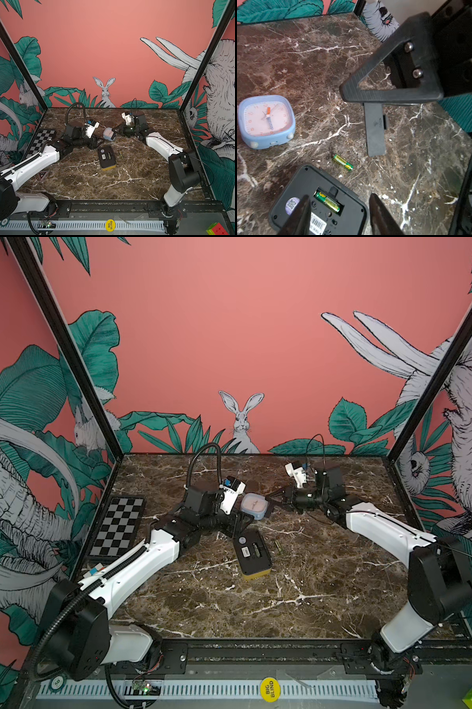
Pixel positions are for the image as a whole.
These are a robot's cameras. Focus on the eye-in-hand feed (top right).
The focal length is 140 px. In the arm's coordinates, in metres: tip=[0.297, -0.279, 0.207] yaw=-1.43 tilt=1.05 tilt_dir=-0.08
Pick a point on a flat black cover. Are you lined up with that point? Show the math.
Flat black cover: pixel (375, 130)
Where the gripper would land, going straight down: (301, 208)
Gap right in the picture: about 0.033 m
Gap up in the picture: about 0.054 m
Picture right, in the arm's axes = (cos(yaw), sin(yaw)) = (cos(-1.43), sin(-1.43)) = (0.140, -0.990)
Picture up, in the arm's axes = (-sin(yaw), cos(yaw)) = (0.990, 0.140)
Move = gap right * picture right + gap up * picture up = 0.033 * (0.140, -0.990) + 0.054 * (0.990, 0.140) = (0.058, -0.025) m
New position = tip + move = (0.297, -0.279) + (0.058, -0.025) = (0.355, -0.304) m
Length of the move = sqrt(0.058^2 + (-0.025)^2) = 0.063 m
Lined up (within 0.02 m)? 0.063 >= 0.02, so no
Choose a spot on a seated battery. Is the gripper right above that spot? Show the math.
Seated battery: pixel (330, 200)
Where the gripper would land, going straight down: (301, 208)
Gap right in the picture: about 0.042 m
Gap up in the picture: about 0.011 m
Picture right, in the arm's axes = (cos(yaw), sin(yaw)) = (cos(-1.43), sin(-1.43)) = (0.140, -0.990)
Picture up, in the arm's axes = (-sin(yaw), cos(yaw)) = (0.990, 0.140)
Move = gap right * picture right + gap up * picture up = 0.042 * (0.140, -0.990) + 0.011 * (0.990, 0.140) = (0.017, -0.040) m
New position = tip + move = (0.297, -0.279) + (0.017, -0.040) = (0.314, -0.319) m
Length of the move = sqrt(0.017^2 + (-0.040)^2) = 0.043 m
Lined up (within 0.02 m)? 0.043 >= 0.02, so no
